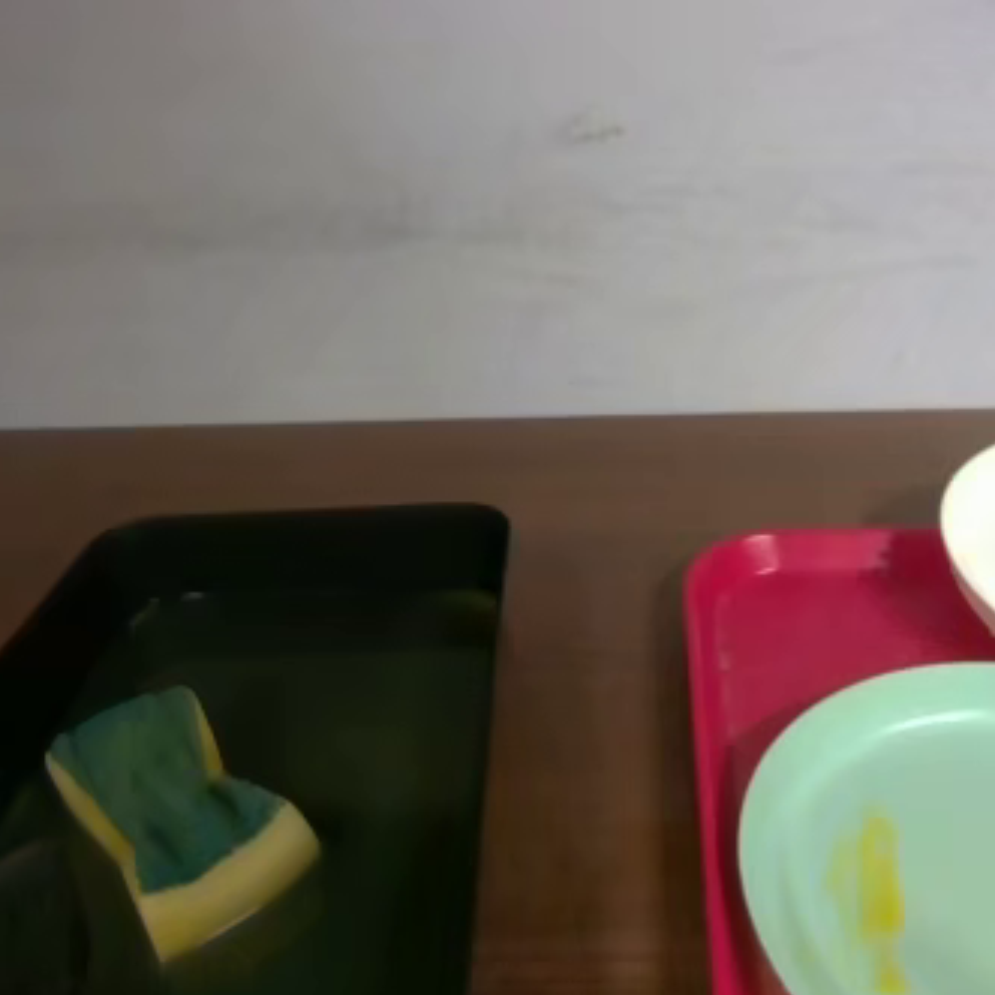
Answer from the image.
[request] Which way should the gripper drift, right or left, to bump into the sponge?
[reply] left
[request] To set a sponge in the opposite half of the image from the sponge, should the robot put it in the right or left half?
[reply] right
